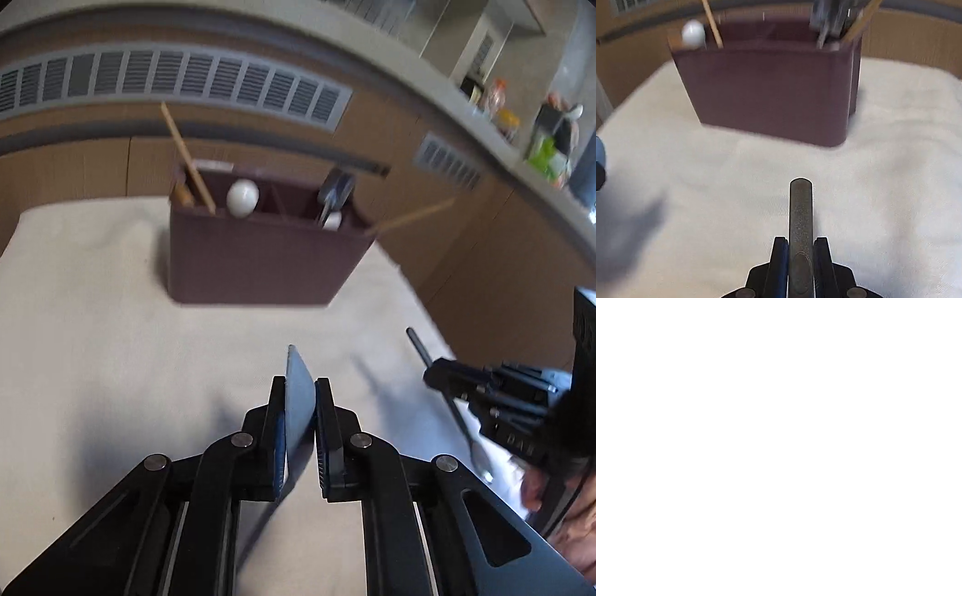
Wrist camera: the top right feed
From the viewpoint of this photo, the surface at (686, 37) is 206 mm away.
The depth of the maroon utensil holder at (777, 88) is 215 mm.
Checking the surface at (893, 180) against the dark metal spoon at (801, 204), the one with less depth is the dark metal spoon at (801, 204).
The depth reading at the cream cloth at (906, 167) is 203 mm.
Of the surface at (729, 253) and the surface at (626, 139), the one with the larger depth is the surface at (626, 139).
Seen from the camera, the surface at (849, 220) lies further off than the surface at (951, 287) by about 61 mm.
